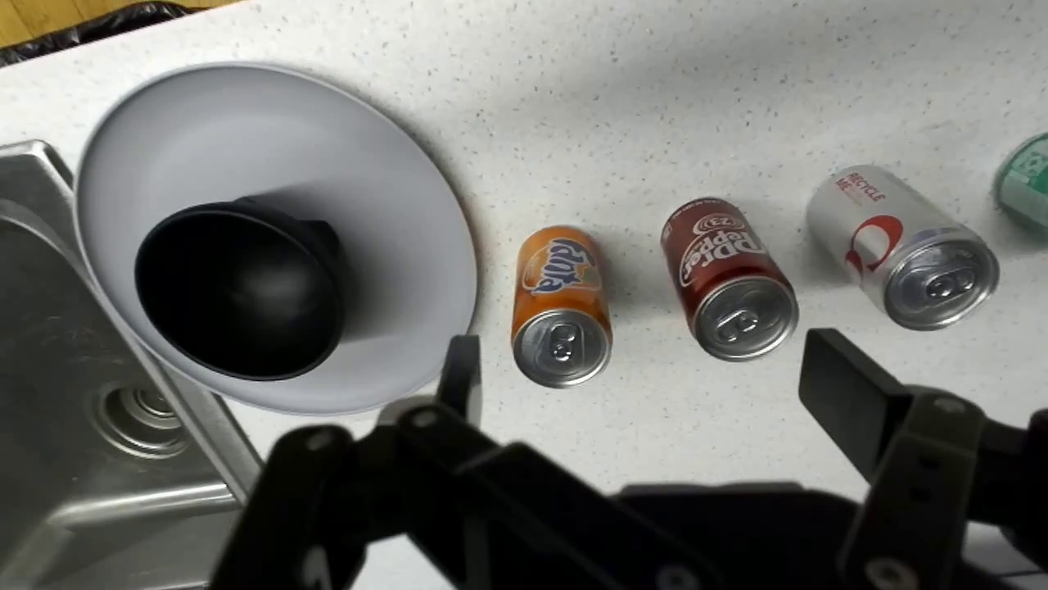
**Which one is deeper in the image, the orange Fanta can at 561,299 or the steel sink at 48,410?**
The steel sink.

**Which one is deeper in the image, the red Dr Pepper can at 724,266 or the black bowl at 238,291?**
The black bowl.

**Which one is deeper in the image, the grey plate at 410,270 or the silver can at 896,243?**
The grey plate.

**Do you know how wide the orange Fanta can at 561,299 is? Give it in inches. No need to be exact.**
2 in.

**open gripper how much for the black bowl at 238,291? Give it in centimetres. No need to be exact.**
12 cm.

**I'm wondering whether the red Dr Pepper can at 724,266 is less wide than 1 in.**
No.

